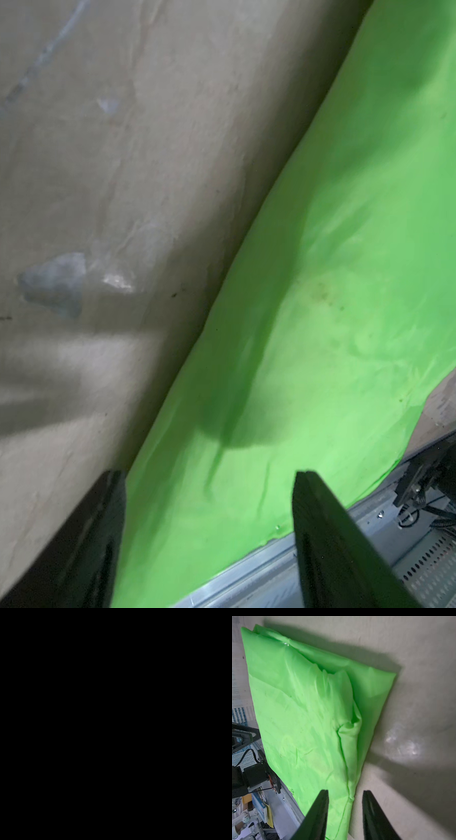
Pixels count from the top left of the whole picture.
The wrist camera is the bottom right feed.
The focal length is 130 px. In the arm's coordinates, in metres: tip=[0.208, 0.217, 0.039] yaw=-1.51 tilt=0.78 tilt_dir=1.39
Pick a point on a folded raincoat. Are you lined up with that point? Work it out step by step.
Folded raincoat: at (307, 713)
Spot straight below the gripper: (369, 778)
Gap right in the image ~ -0.045 m
Gap up in the image ~ 0.055 m
Image right, in the arm's axes = (cos(yaw), sin(yaw)) = (cos(-1.51), sin(-1.51)) = (0.061, -0.998)
Image up, in the arm's axes = (-sin(yaw), cos(yaw)) = (0.998, 0.061)
Move = gap right * image right + gap up * image up = -0.045 * (0.061, -0.998) + 0.055 * (0.998, 0.061) = (0.052, 0.048) m
Target = tip + move = (0.208, 0.217) + (0.052, 0.048) = (0.260, 0.265) m
Length of the move = sqrt(0.052**2 + 0.048**2) = 0.071 m
Lined up (within 0.02 m)? 0.071 >= 0.02, so no
